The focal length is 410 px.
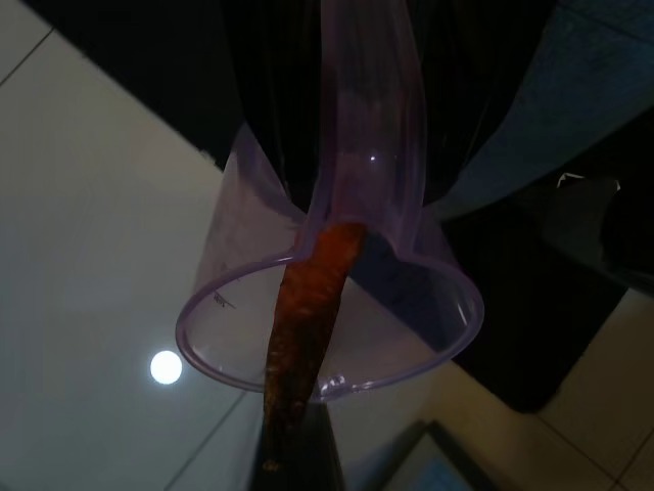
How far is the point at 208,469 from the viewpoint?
2.111 ft

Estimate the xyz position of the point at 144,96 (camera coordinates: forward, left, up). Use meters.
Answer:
(0.610, 0.274, 0.237)

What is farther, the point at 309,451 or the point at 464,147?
the point at 309,451

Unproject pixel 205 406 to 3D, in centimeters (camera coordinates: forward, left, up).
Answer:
(64.2, 19.0, -24.1)

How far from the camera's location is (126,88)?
1.994 feet

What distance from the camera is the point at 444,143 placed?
7.9 centimetres

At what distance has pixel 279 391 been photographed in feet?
0.448

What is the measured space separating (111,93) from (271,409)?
0.630 metres

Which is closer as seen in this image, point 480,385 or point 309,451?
point 309,451

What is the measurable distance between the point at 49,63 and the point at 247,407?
23.57 inches

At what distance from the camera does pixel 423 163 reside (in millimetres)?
86

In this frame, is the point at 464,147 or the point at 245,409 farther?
the point at 245,409

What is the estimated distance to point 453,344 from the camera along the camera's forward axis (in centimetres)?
18.9

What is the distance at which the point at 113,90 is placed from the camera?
606 millimetres

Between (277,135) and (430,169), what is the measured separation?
3.3 centimetres

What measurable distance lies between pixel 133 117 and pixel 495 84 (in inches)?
25.52

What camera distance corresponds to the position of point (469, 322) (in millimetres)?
177
